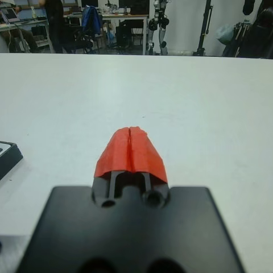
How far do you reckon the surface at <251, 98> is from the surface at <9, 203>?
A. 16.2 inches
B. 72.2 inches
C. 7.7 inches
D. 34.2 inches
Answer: A. 16.2 inches
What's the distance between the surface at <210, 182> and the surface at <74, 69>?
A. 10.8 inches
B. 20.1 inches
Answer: B. 20.1 inches
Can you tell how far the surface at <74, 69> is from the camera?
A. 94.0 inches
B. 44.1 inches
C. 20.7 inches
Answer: C. 20.7 inches
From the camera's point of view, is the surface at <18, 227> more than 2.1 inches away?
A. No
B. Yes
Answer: B. Yes
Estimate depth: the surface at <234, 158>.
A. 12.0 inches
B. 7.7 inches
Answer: B. 7.7 inches
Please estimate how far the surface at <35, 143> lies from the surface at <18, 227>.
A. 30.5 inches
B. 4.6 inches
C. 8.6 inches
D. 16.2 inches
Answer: B. 4.6 inches
